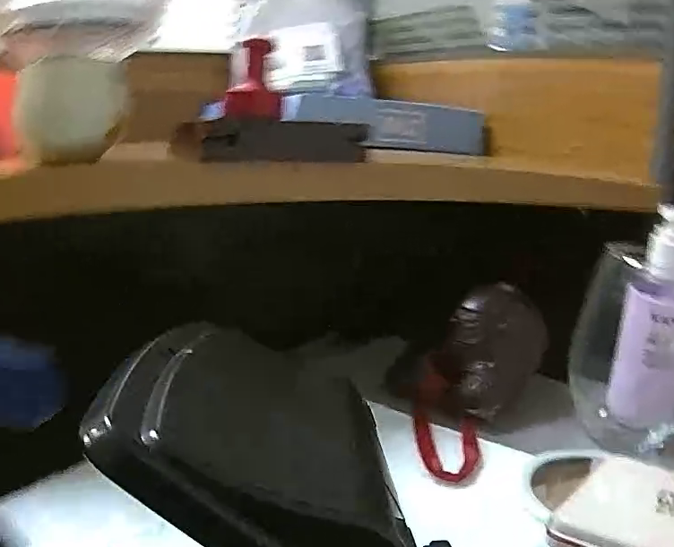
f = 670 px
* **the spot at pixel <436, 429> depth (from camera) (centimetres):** 39.8
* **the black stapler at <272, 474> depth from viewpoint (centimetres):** 9.6
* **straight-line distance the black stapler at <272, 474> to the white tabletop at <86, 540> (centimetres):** 22.2
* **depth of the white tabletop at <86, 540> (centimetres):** 27.1
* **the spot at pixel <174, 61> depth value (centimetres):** 92.9
